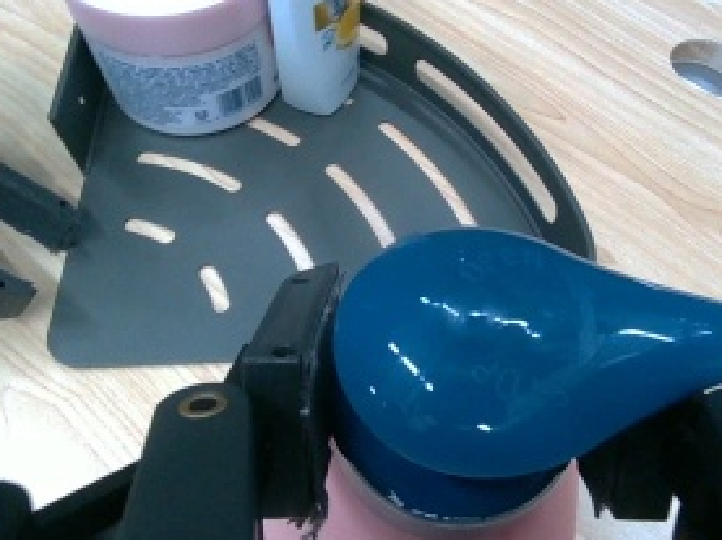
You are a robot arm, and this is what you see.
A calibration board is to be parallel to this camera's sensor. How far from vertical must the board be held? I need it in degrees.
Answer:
59°
